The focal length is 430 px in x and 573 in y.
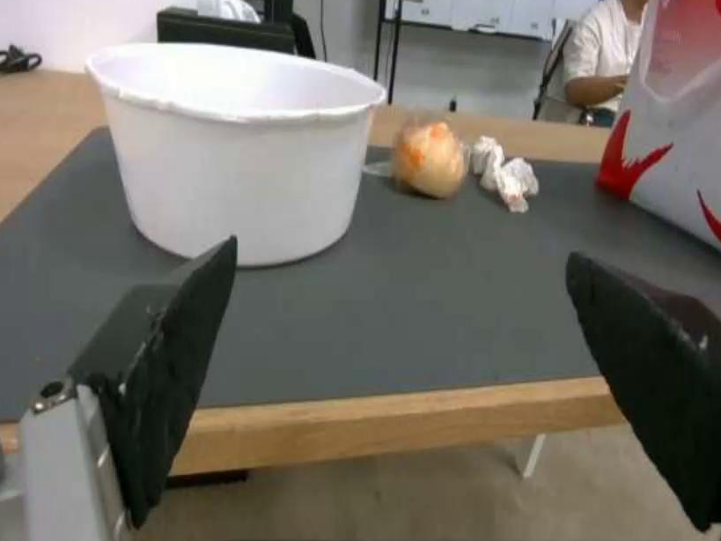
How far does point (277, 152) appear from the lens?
0.962 ft

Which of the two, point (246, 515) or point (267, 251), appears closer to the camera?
point (267, 251)

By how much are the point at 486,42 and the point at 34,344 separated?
3.21 m

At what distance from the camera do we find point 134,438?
7.8 centimetres

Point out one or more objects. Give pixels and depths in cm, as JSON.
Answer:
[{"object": "bowl", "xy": [239, 149], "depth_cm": 28.3}, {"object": "bag", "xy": [720, 96], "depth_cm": 41.0}, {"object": "tissue", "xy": [503, 174], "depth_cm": 50.3}]

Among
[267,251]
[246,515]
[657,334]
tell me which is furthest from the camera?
[246,515]

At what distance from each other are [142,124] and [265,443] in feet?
0.57

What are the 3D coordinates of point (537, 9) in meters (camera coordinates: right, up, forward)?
(1.211, 1.339, 2.874)

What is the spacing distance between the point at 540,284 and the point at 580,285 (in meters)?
0.26

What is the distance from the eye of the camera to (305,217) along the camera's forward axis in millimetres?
328

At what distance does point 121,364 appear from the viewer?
0.08 meters

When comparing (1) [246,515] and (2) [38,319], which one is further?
(1) [246,515]

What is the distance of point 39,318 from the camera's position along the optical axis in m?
0.26

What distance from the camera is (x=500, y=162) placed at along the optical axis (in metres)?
0.53

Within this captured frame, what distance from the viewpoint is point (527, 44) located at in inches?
120.29

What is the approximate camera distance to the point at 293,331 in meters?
0.28

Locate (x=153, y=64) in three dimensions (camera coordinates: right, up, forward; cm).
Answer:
(-19.5, 14.6, 40.3)

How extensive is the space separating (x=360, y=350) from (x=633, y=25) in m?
2.32
